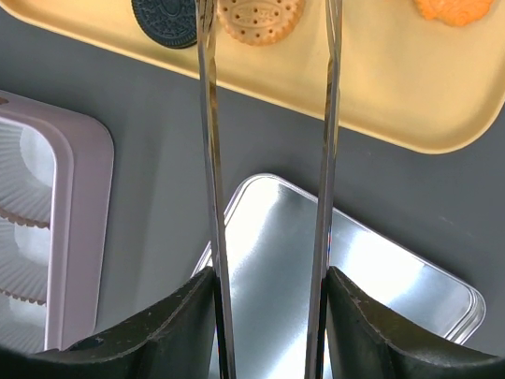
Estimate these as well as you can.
Q: to avoid bumping into the yellow tray @ (x=425, y=84), should the gripper go left or right?
[a] right [b] left
A: b
Q: In the picture, would the black cookie @ (x=165, y=19) be moved right or left to get to the yellow tray @ (x=425, y=84)?
[a] left [b] right
A: b
Q: Left or right: which way does the yellow tray @ (x=425, y=84) travel to reach the orange cookie @ (x=257, y=20) in this shot?
[a] left [b] right
A: a
Q: In the image, should the yellow tray @ (x=425, y=84) move up or down to reach the black cookie @ (x=165, y=19)?
[a] down [b] up
A: b
Q: Which direction on screen, down or up, brings the yellow tray @ (x=425, y=84) to the orange cookie @ (x=257, y=20)?
[a] down [b] up
A: b
